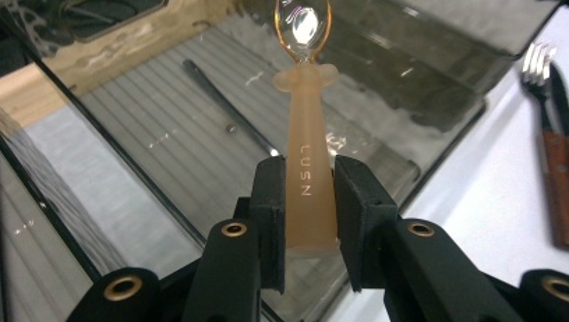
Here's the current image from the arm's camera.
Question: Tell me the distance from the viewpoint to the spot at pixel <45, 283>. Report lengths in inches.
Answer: 6.7 inches.

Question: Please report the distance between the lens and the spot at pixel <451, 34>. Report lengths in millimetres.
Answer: 188 millimetres.

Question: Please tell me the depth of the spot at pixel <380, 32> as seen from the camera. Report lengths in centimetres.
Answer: 21.2 centimetres.

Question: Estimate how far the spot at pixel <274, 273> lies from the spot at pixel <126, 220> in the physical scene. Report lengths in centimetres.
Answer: 15.4 centimetres.

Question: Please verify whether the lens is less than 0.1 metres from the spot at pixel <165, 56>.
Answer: Nope.

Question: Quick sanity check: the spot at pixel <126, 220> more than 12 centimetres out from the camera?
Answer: Yep.

